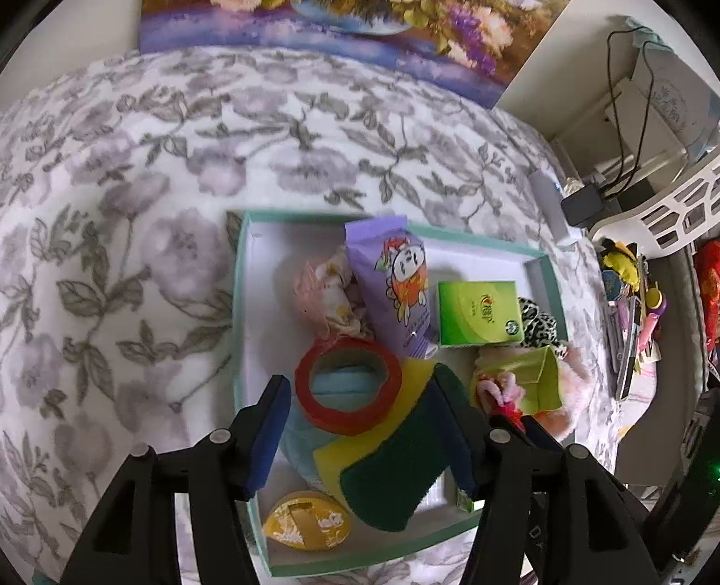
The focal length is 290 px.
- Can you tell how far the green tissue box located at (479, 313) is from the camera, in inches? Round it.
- 8 in
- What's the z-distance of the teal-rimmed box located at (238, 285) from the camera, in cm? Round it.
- 15 cm
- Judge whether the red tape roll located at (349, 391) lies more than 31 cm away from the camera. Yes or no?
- no
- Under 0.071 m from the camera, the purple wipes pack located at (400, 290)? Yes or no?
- no
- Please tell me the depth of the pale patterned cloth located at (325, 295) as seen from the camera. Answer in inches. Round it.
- 7 in
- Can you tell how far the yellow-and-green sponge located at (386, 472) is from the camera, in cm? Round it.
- 12 cm
